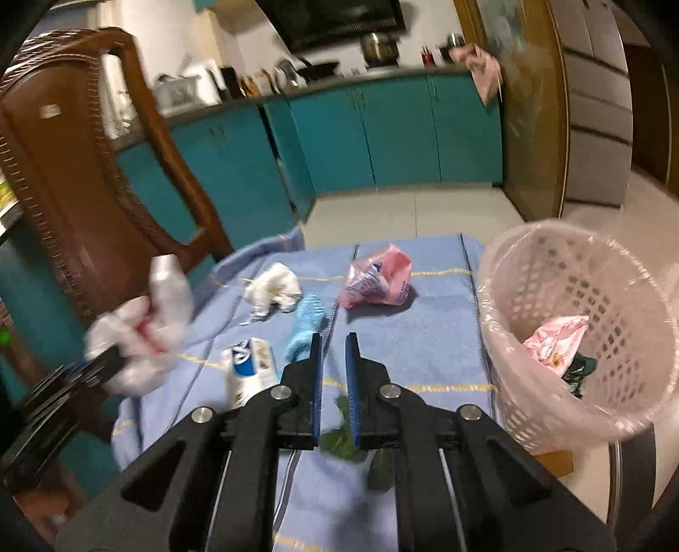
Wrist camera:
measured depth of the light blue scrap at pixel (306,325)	27.7 cm
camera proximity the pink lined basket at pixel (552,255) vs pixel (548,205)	the pink lined basket at pixel (552,255)
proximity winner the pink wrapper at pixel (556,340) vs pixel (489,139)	the pink wrapper at pixel (556,340)
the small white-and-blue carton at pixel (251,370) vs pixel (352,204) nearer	the small white-and-blue carton at pixel (251,370)
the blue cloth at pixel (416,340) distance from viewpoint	25.3 cm
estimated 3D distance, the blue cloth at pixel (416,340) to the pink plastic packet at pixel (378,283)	7.4 cm
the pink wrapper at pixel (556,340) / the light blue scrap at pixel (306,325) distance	33.6 cm
